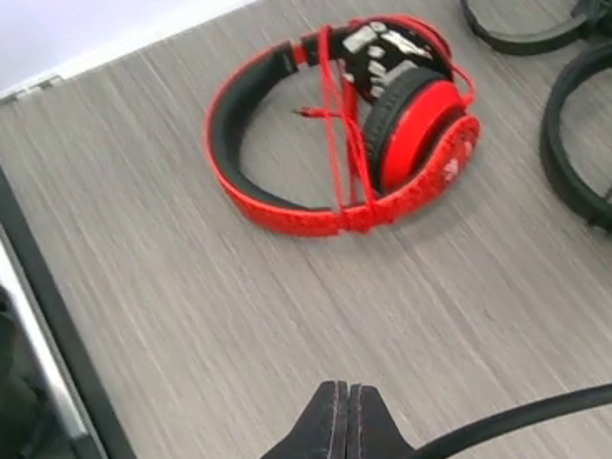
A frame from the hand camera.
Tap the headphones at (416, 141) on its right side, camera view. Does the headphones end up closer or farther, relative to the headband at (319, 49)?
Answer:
Closer.
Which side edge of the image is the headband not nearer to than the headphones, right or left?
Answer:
Right.
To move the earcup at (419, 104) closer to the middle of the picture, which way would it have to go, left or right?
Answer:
Left.
